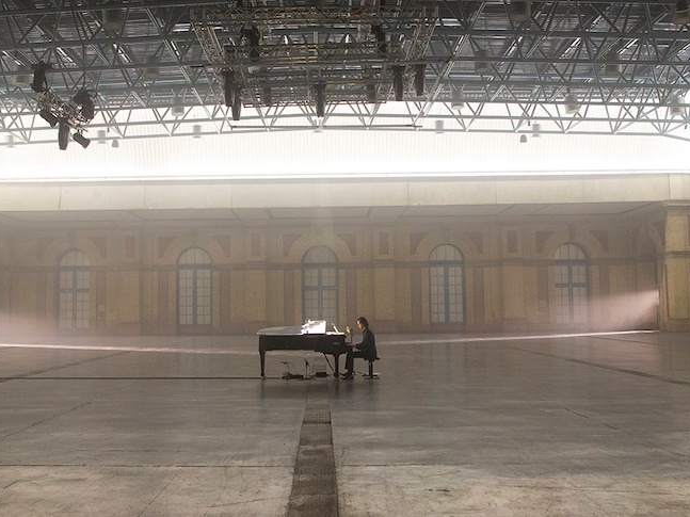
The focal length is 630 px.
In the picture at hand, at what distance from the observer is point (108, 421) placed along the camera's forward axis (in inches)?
280

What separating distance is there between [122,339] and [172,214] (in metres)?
5.95

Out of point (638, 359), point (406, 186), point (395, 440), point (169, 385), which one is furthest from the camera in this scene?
point (406, 186)

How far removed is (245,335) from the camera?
97.6 ft

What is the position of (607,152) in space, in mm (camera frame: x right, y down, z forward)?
(11798, -4757, 29032)

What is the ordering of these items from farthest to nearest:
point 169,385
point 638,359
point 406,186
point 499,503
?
1. point 406,186
2. point 638,359
3. point 169,385
4. point 499,503

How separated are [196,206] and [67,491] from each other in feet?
74.9

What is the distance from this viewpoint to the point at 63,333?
30957 millimetres

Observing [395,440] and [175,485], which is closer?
[175,485]

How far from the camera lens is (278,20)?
13.5 m

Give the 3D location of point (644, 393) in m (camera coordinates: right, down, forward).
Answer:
(4.28, 1.94, 9.24)

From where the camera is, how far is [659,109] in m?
27.2

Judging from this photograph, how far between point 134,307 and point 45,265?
5.11 meters

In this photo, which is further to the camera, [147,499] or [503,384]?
[503,384]

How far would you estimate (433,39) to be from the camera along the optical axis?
19.0 m

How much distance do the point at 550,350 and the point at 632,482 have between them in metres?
14.2

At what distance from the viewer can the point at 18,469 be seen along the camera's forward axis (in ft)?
16.4

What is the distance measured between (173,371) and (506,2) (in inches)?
476

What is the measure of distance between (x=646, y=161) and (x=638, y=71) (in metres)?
7.47

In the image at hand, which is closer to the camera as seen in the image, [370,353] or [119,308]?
[370,353]

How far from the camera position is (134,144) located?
2859 centimetres

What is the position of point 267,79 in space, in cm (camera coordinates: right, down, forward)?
(-203, -466, 1635)

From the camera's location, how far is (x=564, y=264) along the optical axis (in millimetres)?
31551
